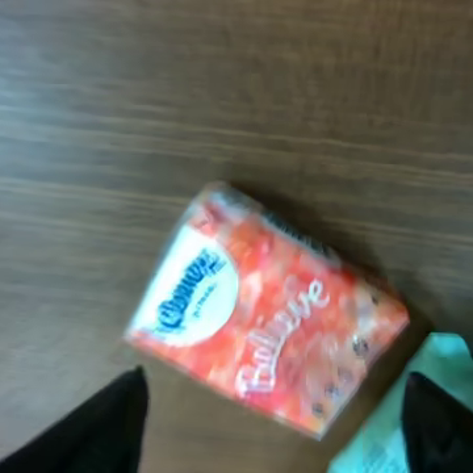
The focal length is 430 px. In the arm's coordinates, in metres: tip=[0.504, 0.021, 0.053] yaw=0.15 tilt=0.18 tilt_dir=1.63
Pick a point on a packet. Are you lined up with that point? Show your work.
Packet: at (259, 315)
Where the gripper would land: (272, 326)
Gap right in the image ≈ -0.004 m
Gap up in the image ≈ 0.004 m
Image right, in the arm's axes = (cos(yaw), sin(yaw)) = (cos(0.15), sin(0.15)) = (0.989, 0.149)
Image up, in the arm's axes = (-sin(yaw), cos(yaw)) = (-0.149, 0.989)
Move = gap right × image right + gap up × image up = -0.004 × (0.989, 0.149) + 0.004 × (-0.149, 0.989) = (-0.005, 0.003) m
New position = tip + move = (0.504, 0.021) + (-0.005, 0.003) = (0.499, 0.024) m
Distance to move = √((-0.005)² + 0.003²) = 0.006 m
Lined up (within 0.02 m)? 0.006 < 0.02, so yes
